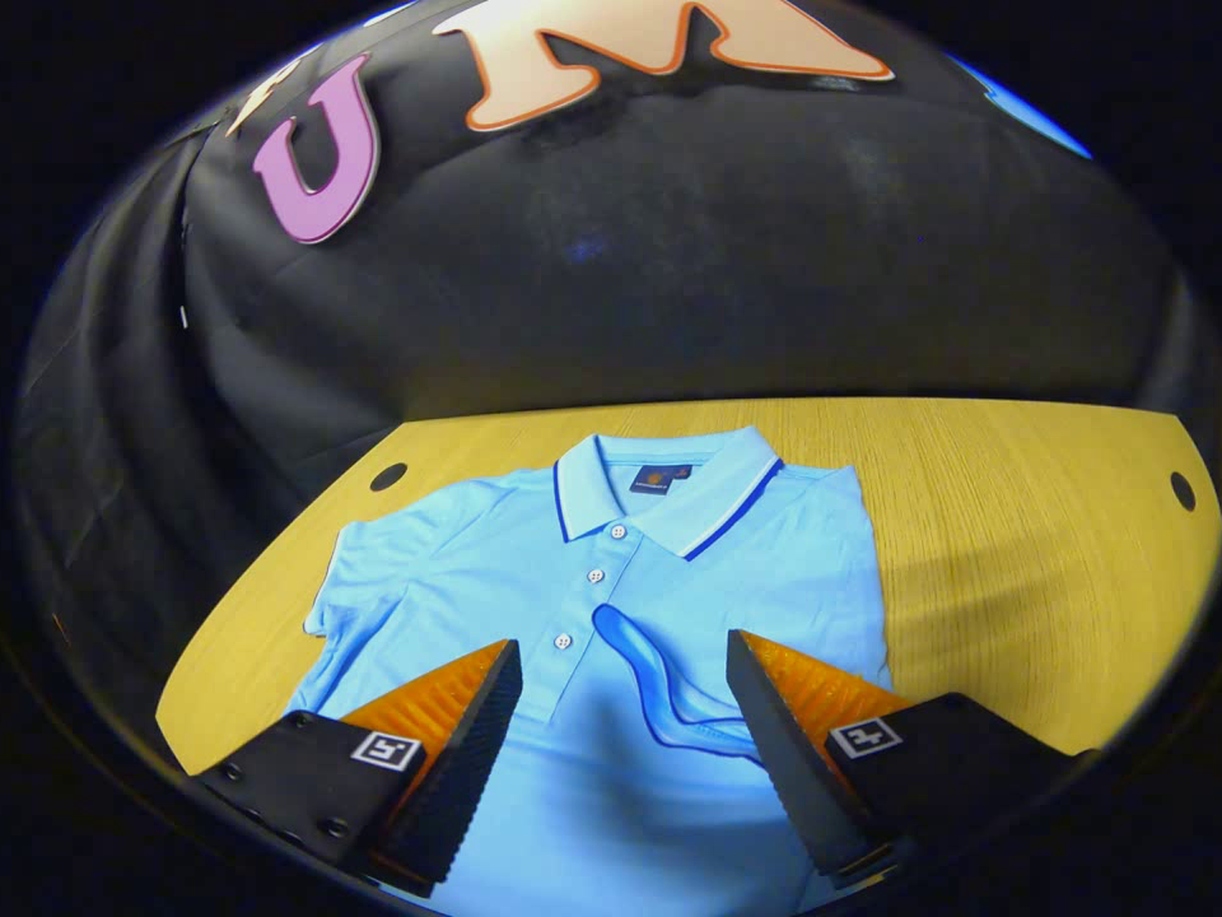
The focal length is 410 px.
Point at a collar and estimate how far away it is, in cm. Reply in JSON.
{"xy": [709, 498], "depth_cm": 26.0}
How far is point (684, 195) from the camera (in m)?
0.230
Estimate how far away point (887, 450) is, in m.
0.245
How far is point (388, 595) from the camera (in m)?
0.259
